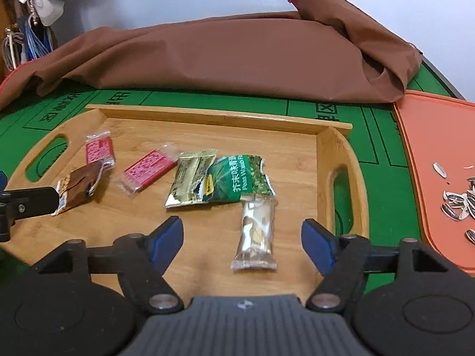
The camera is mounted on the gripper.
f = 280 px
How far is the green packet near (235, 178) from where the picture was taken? 25.2 centimeters
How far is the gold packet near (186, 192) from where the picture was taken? 25.0 centimeters
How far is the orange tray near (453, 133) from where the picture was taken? 34.5 centimeters
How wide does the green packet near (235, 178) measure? 5.6 centimeters
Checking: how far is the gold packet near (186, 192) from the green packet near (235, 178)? 4.7 centimeters
